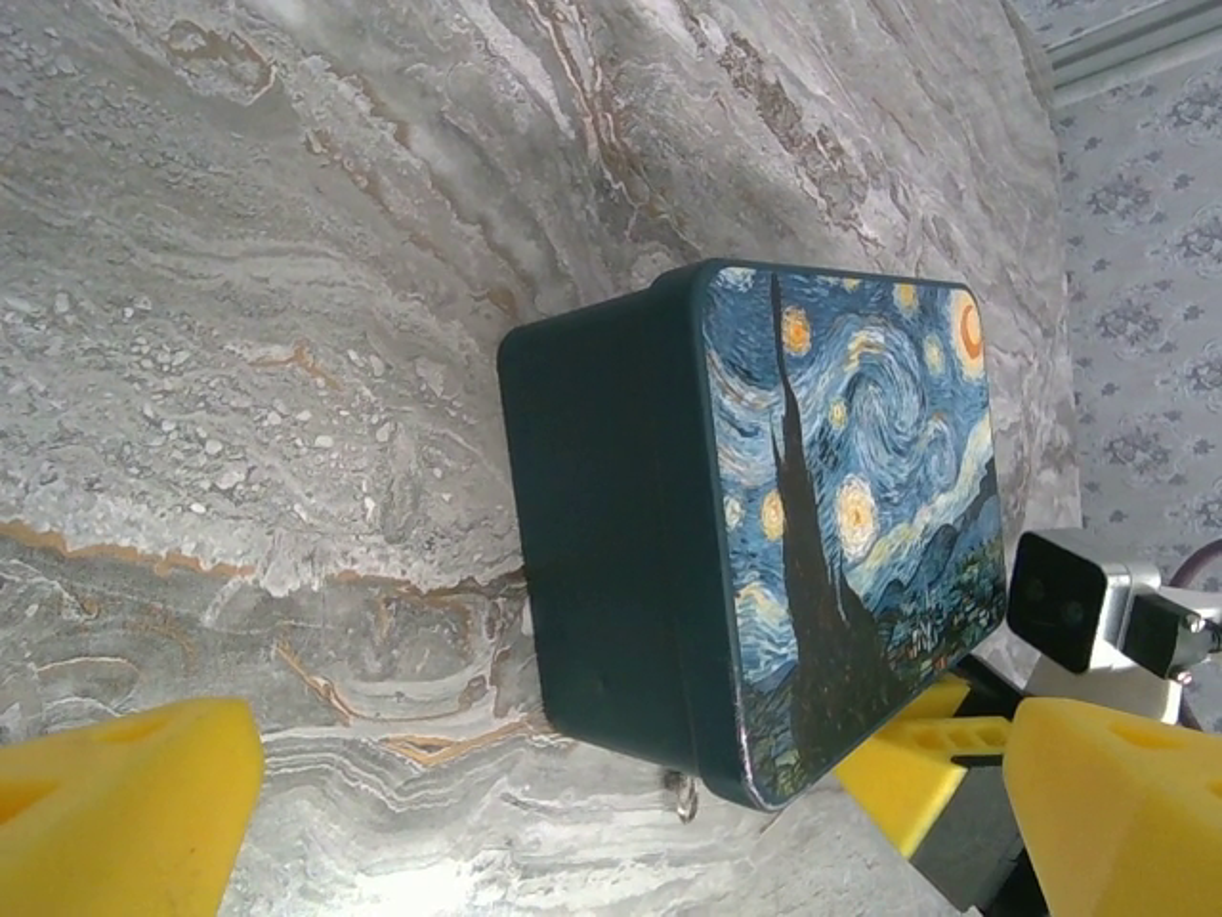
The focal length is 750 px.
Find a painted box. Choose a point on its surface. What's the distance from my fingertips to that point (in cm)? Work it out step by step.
Where the fingertips would meet: pixel (630, 741), depth ≈ 9.3 cm
Painted box: pixel (753, 444), depth ≈ 17.3 cm
Forward = object depth − fingertip depth = 17.3 − 9.3 = 8.0 cm
Right of the fingertips ≈ 2.9 cm
Down from the fingertips ≈ -3.9 cm
Distance = √(forward² + right² + down²) = √(8.0² + 2.9² + (-3.9)²) = 9.4 cm
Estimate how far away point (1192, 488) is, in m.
0.636
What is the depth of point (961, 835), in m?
0.230
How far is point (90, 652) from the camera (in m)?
0.144
